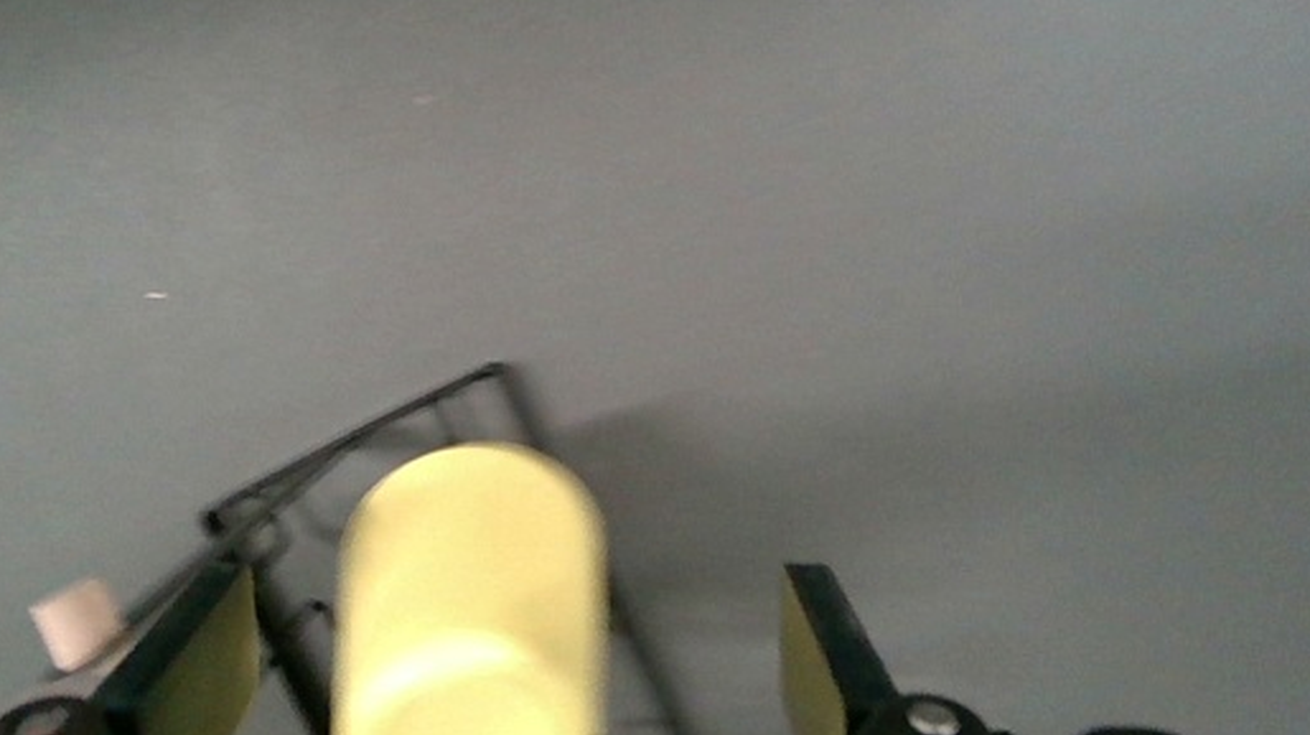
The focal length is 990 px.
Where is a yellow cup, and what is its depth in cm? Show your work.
Location: (471, 555)
Edges: (338, 640), (605, 651)
Size in pixels = √((605 - 338)² + (651 - 640)²) = 267 px
Physical size ≈ 6.6 cm
Depth = focal length × physical size / size in pixels = 990 × 6.6 / 267 = 24.5 cm
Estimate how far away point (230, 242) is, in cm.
37.8
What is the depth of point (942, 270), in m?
0.35
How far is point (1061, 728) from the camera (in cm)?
36.1
